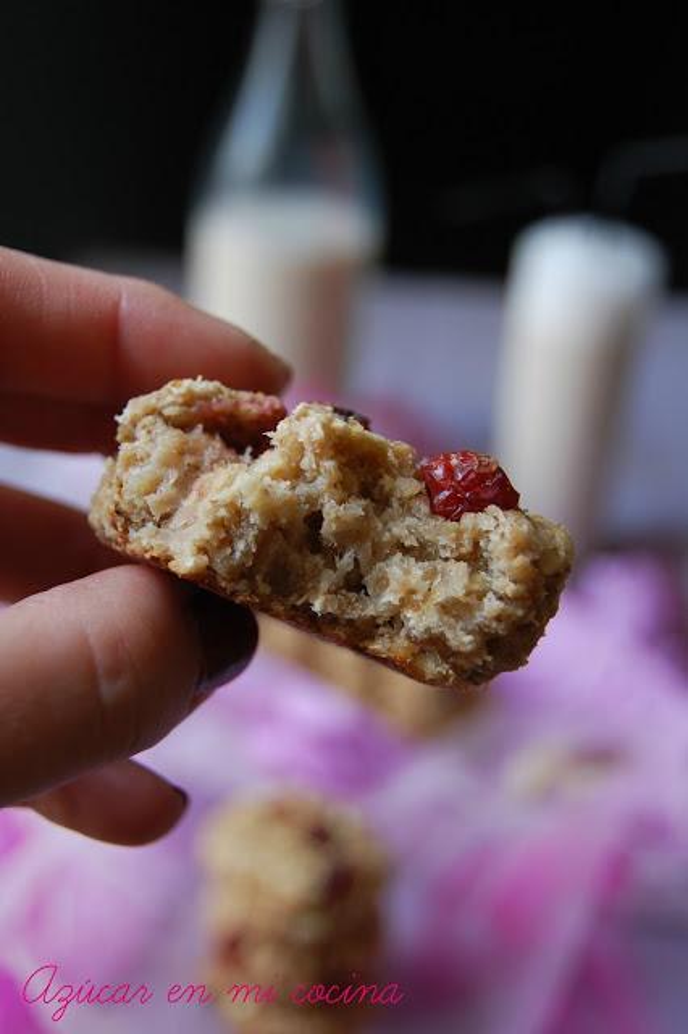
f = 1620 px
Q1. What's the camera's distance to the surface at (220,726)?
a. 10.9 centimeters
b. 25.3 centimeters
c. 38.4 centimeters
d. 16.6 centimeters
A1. c.

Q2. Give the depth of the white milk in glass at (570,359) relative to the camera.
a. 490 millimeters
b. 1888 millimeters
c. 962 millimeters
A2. a.

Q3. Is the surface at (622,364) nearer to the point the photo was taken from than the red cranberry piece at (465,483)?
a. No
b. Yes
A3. a.

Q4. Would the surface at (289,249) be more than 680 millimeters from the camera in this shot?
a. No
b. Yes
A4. a.

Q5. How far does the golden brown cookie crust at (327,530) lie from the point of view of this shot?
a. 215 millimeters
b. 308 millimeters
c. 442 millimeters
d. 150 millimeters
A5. a.

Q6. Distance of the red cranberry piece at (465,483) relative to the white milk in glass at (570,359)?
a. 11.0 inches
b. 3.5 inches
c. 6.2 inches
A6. a.

